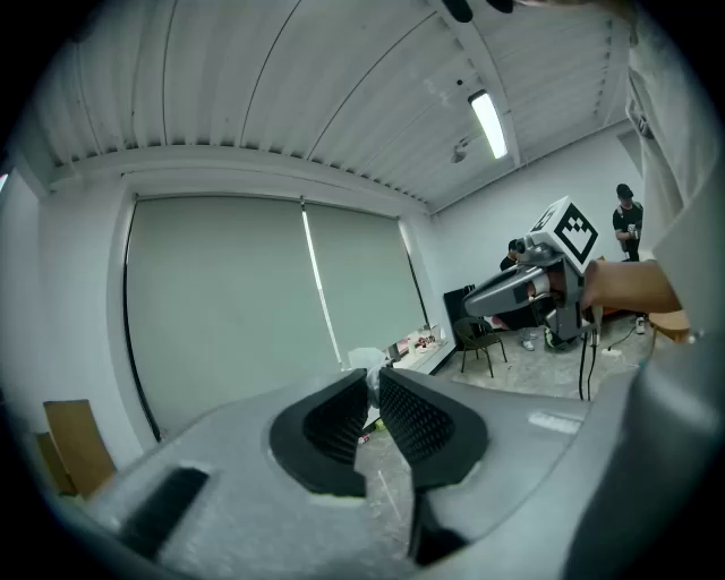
Input: What's the distance from my viewpoint to the surface at (x=219, y=274)? [m] Use a full sentence.
Output: Along the camera's viewing axis, the surface at (x=219, y=274) is 1.17 m out.
Input: What's the distance from my viewpoint to the surface at (x=280, y=382)? [m] Use a full sentence.
Output: Along the camera's viewing axis, the surface at (x=280, y=382) is 1.27 m out.
Input: What's the distance from my viewpoint to the surface at (x=344, y=151)? [m] Use a full sentence.
Output: Along the camera's viewing axis, the surface at (x=344, y=151) is 1.64 m out.
Input: What's the distance from my viewpoint to the surface at (x=433, y=321)? [m] Use a full sentence.
Output: Along the camera's viewing axis, the surface at (x=433, y=321) is 2.73 m out.
